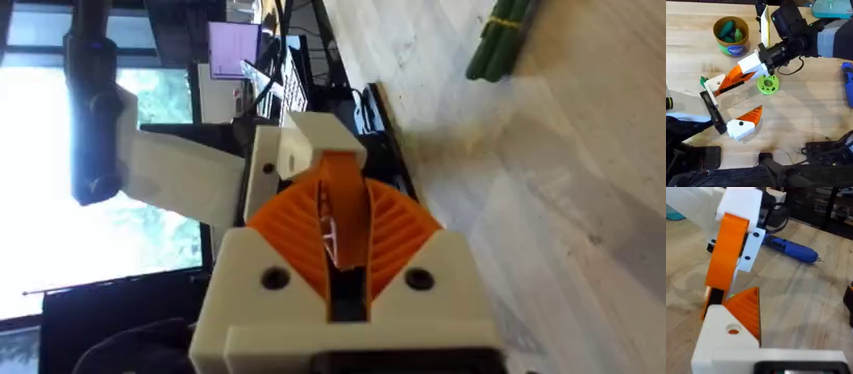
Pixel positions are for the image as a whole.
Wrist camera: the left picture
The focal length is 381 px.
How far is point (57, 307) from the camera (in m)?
1.134
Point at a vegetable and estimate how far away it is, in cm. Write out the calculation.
Location: (504, 41)
Edges: (482, 32), (522, 47)
Span in pixels = sqrt((522 - 482)**2 + (47 - 32)**2) = 43 px
Real span ~ 3.0 cm
Depth = focal length * real span / span in pixels = 381 * 3.0 / 43 = 26.6 cm
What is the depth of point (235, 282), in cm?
11.0
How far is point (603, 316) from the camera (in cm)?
22.4
